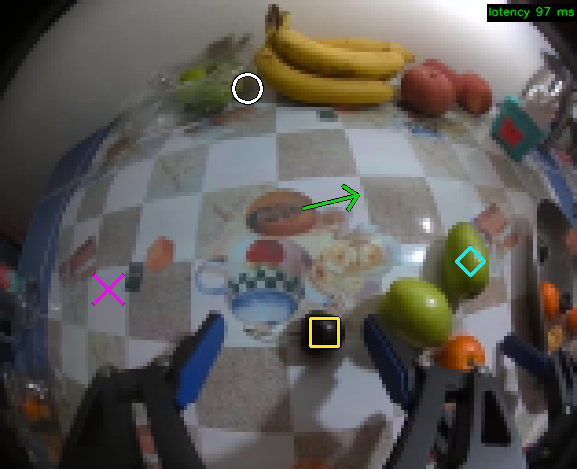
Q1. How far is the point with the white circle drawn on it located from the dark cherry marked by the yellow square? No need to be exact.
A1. roughly 0.31 metres

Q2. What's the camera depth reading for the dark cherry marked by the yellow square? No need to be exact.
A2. Maybe 0.11 metres.

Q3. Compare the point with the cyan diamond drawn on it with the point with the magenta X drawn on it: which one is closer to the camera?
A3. The point with the cyan diamond drawn on it.

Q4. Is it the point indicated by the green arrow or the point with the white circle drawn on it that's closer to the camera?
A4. The nearer one is the point indicated by the green arrow.

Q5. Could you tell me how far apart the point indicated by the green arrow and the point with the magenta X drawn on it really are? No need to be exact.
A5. Around 0.23 metres, point to point.

